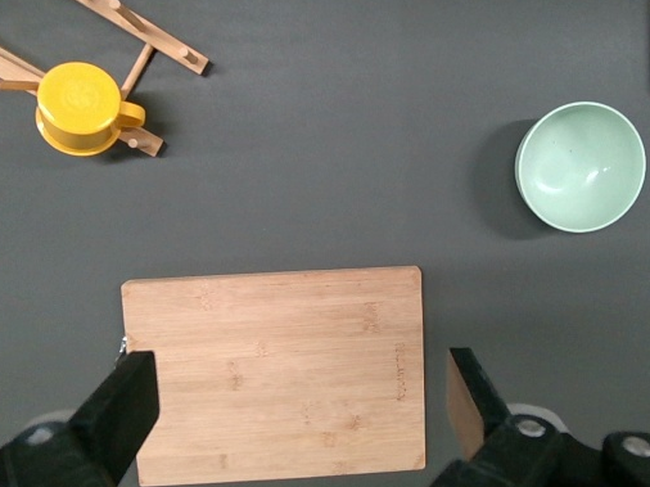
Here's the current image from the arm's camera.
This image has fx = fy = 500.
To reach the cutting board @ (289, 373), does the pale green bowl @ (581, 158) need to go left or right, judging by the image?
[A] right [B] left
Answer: B
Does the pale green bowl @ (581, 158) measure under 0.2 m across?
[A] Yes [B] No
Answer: A
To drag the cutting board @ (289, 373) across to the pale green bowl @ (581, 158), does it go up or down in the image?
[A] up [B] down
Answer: A
